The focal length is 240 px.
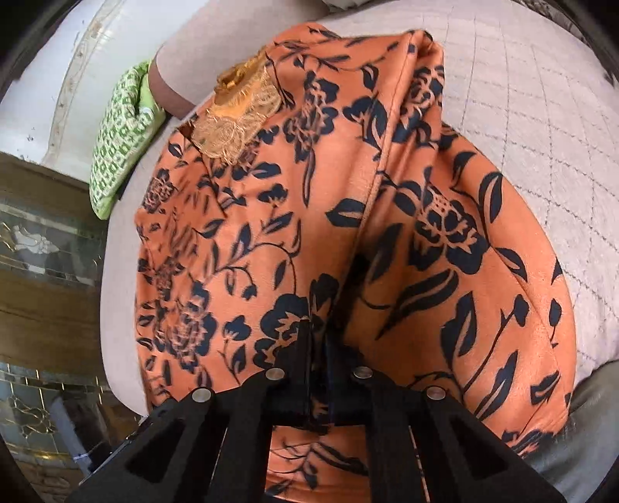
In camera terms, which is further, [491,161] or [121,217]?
[121,217]

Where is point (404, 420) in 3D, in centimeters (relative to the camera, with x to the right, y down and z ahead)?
(2.6, 4.6, 5.2)

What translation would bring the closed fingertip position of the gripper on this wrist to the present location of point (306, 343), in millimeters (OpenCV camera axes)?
(-4, 2, -26)

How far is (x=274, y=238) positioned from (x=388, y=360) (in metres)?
0.110

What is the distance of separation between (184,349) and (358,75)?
0.270 metres

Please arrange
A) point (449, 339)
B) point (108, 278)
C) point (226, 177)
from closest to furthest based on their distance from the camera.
point (449, 339), point (226, 177), point (108, 278)

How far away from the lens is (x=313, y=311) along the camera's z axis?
12.1 centimetres

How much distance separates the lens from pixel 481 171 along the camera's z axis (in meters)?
0.101

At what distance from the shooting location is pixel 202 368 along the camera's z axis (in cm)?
16.3

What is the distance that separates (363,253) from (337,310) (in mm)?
32

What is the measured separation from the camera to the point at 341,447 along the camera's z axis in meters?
0.120

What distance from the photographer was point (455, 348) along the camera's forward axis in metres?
0.085

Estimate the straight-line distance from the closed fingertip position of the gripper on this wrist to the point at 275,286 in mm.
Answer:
37

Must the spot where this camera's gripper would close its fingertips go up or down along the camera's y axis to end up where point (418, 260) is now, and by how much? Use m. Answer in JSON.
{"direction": "up", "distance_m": 0.036}

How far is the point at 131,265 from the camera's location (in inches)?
14.83

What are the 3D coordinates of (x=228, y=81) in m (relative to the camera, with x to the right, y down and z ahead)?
(-0.136, -0.288, 0.290)

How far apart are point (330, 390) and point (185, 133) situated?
15.91 inches

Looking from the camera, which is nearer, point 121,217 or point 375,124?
point 375,124

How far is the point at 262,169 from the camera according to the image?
0.674 ft

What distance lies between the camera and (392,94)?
0.380ft

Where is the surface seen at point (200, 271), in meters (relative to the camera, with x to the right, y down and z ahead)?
(-0.104, 0.012, 0.205)

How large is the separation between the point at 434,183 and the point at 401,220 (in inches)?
1.54

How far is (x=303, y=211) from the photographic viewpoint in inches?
5.76

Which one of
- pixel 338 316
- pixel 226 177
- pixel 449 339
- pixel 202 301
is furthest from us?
pixel 226 177

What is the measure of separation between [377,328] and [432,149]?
0.102 meters

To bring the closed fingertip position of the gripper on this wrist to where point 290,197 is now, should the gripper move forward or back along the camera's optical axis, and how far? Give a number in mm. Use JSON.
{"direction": "forward", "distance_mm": 41}

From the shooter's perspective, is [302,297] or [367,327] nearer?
[367,327]
